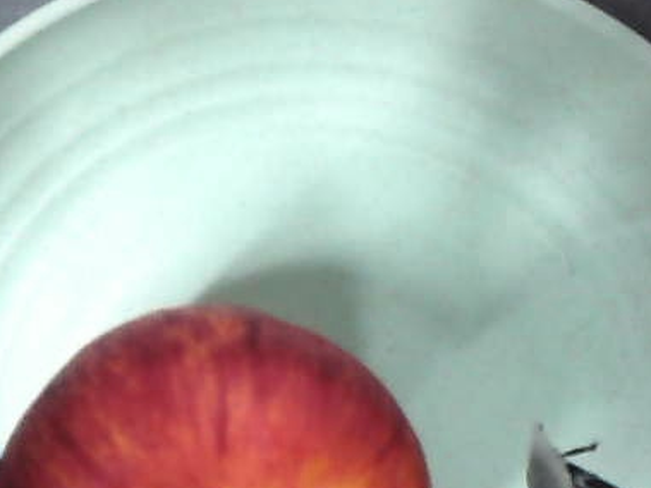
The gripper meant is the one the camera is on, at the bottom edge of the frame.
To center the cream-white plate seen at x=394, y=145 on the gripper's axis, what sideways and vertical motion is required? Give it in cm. 2.6 cm right; 4.8 cm up
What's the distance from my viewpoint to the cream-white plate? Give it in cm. 16.3 cm
